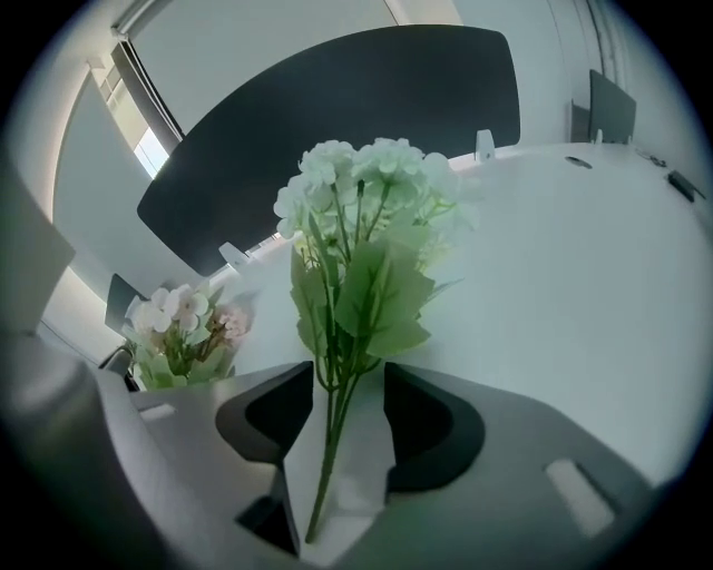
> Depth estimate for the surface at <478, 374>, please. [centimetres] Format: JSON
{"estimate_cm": 7.9}
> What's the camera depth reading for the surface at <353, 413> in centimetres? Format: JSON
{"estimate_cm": 9.0}
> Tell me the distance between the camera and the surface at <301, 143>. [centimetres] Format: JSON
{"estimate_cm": 19.6}
